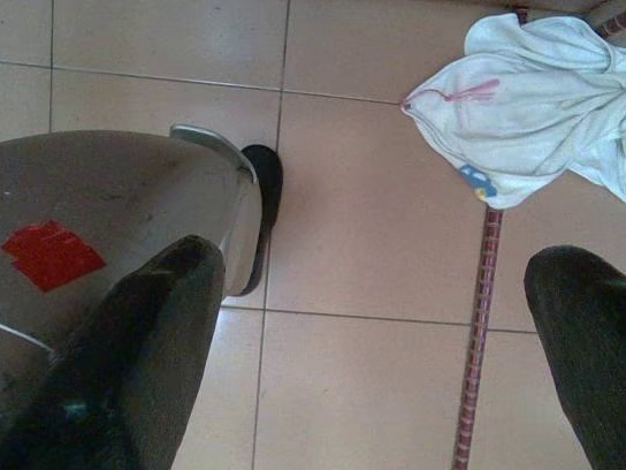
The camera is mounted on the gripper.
Operator: What's the depth of the spot at pixel 139,332 in this frame?
Robot: Relative to the camera, the spot at pixel 139,332 sits at a depth of 6.5 centimeters.
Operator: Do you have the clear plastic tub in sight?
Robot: No.
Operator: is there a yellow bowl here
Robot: No.
Operator: Give the pixel coordinates of the white cloth. It may not be in the frame, in which case answer 'NOT_FOUND'.
Robot: 563,112
Operator: I want to know how far the spot at pixel 305,183 is from the spot at pixel 342,454.
Robot: In the real scene, the spot at pixel 305,183 and the spot at pixel 342,454 are separated by 41.5 centimeters, point to point.
